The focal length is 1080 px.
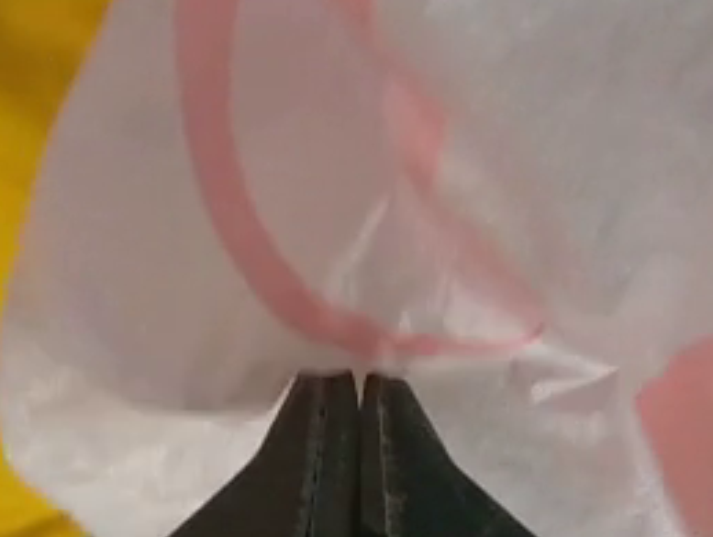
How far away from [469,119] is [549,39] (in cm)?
1.8

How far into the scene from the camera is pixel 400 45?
169 millimetres

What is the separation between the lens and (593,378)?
18.5 cm

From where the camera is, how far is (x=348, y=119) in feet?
0.562

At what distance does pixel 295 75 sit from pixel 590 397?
0.242 ft

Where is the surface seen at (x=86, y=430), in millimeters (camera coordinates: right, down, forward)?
(-43, 26, 173)

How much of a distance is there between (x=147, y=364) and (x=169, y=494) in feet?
0.069

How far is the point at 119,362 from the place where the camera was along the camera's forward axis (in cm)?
17.2

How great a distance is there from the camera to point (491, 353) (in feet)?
0.584

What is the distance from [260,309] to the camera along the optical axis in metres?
0.171

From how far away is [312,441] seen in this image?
0.367ft

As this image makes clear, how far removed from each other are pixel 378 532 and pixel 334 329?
8.4cm

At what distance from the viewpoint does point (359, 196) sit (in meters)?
0.172

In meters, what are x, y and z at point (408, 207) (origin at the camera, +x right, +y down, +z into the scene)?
(0.009, -0.010, 0.174)

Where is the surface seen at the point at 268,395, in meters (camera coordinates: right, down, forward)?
(-0.014, 0.020, 0.172)

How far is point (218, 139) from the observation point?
0.169 meters
